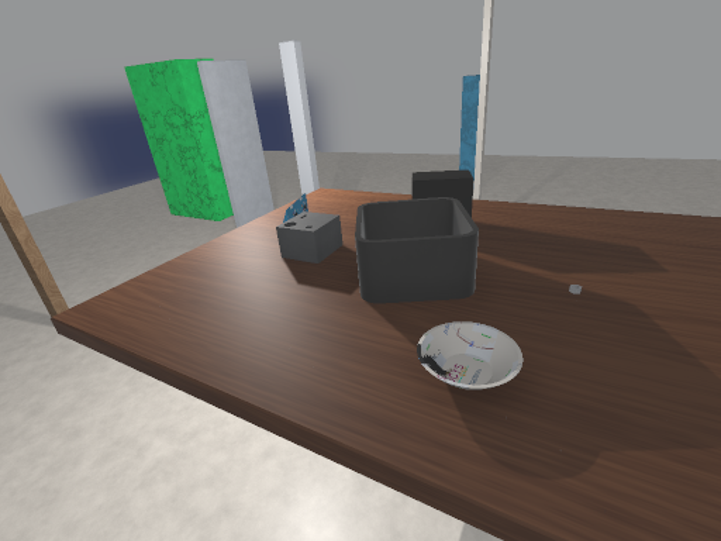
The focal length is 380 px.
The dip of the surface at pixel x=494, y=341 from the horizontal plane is 47°.
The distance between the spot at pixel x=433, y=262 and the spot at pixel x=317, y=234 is 0.216 m.
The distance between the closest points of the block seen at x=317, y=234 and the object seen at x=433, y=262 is 0.059 m.
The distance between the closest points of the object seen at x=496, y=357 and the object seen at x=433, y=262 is 0.085 m.
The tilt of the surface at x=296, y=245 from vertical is 0°.
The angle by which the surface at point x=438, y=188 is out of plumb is 1°.
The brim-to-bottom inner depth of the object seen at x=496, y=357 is 0.023 m.
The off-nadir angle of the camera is 63°.
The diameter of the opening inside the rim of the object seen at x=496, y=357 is 0.091 m.
